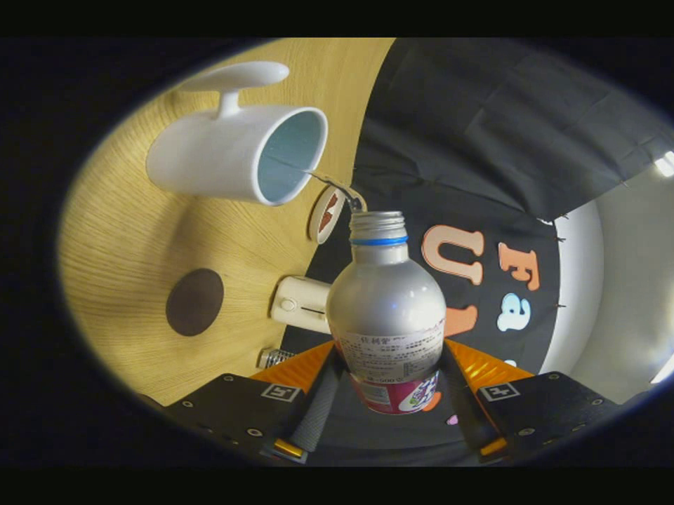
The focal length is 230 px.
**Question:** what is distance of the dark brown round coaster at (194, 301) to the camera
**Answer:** 22.4 cm.

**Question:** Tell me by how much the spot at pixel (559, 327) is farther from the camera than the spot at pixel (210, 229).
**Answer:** Close to 63.7 cm.

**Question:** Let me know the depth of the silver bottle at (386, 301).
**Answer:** It's roughly 9.6 cm from the lens.

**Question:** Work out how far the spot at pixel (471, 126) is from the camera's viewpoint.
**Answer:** Roughly 60.9 cm.

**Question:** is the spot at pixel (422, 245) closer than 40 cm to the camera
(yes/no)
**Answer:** No.

